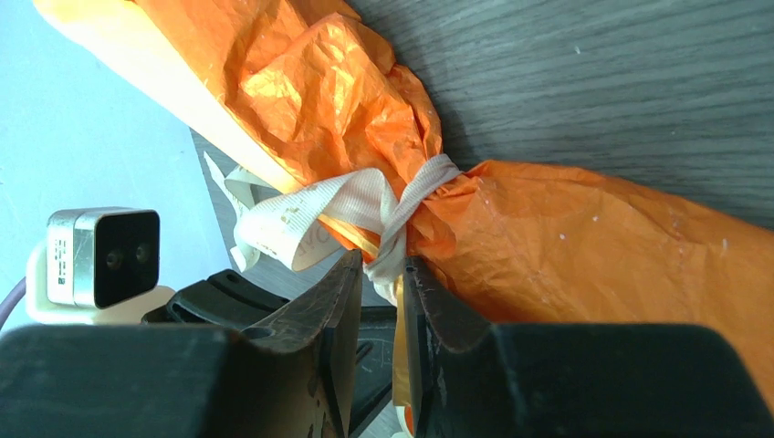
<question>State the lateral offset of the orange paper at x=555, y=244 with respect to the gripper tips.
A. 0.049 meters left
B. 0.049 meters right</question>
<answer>B</answer>
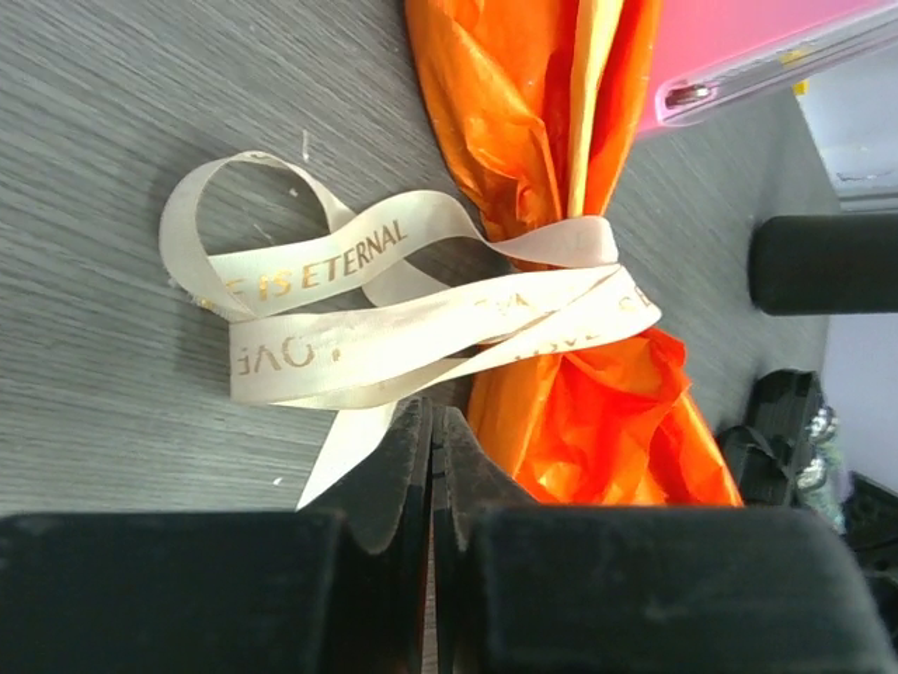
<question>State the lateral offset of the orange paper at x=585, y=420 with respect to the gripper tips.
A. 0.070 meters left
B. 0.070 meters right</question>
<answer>B</answer>
